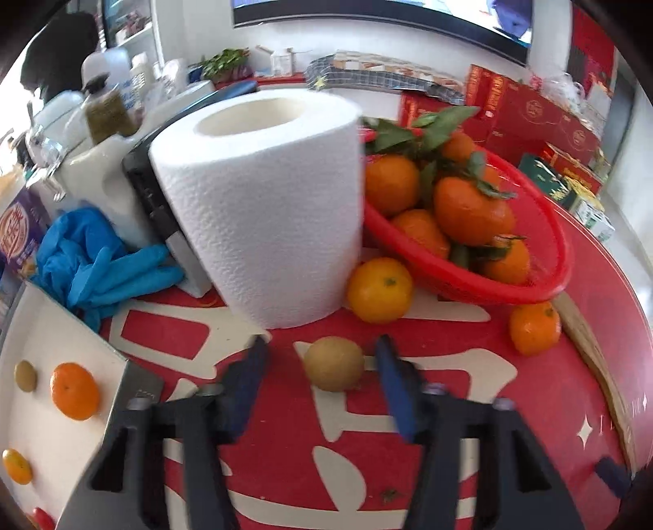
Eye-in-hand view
What is the distance between the camera and the tall paper roll at (261, 204)? Roughly is fine. Use a full sentence.
Along the camera's viewing axis, the tall paper roll at (261, 204) is 3 inches out.
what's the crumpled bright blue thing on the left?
looks like a rubber glove
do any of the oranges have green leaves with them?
yes
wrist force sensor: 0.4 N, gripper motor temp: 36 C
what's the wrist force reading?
The wrist force sensor reads 0.4 N.
Of the spot at pixel (506, 152) and the spot at pixel (252, 253), which lies nearer to the camera? Use a full sentence.
Of the spot at pixel (506, 152) and the spot at pixel (252, 253), nearest the camera position is the spot at pixel (252, 253).
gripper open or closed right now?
open
